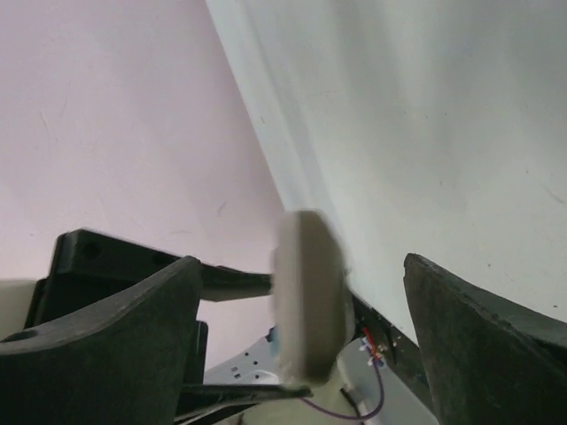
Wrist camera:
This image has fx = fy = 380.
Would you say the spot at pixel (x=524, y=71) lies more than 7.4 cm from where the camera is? Yes
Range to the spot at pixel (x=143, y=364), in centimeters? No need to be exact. 9 cm
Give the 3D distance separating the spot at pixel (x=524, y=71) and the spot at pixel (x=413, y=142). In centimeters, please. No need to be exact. 11 cm
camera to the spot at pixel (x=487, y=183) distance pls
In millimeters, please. 228 mm
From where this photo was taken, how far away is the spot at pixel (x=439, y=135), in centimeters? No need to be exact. 25 cm
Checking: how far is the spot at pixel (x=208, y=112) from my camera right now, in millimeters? 764 mm
